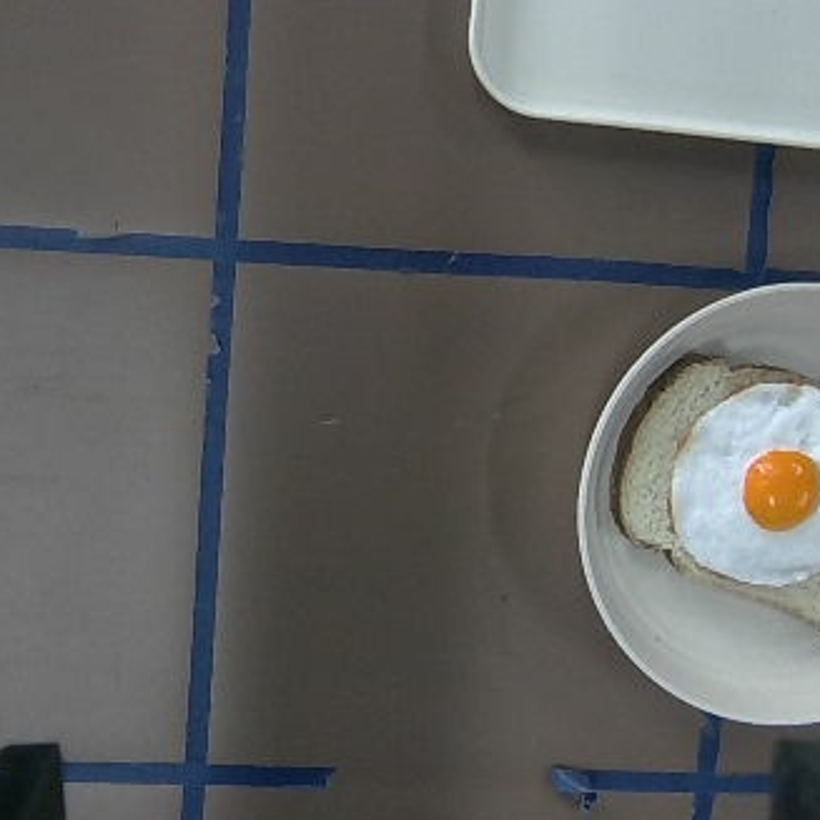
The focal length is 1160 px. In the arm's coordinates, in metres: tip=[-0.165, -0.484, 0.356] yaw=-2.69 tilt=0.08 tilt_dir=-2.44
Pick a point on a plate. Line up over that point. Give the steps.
Plate: at (725, 653)
Spot straight below the gripper: (282, 415)
Offset right in the image ≈ 0.204 m
Offset up in the image ≈ -0.114 m
Image right, in the arm's axes = (cos(yaw), sin(yaw)) = (cos(-2.69), sin(-2.69)) = (-0.900, -0.436)
Image up, in the arm's axes = (-sin(yaw), cos(yaw)) = (0.436, -0.900)
Move = offset right × image right + offset up × image up = 0.204 × (-0.900, -0.436) + (-0.114) × (0.436, -0.900) = (-0.233, 0.014) m
New position = tip + move = (-0.165, -0.484) + (-0.233, 0.014) = (-0.398, -0.470) m
Distance to move = √((-0.233)² + 0.014²) = 0.233 m
Already lined up (within 0.02 m)? 0.233 ≥ 0.02, so no
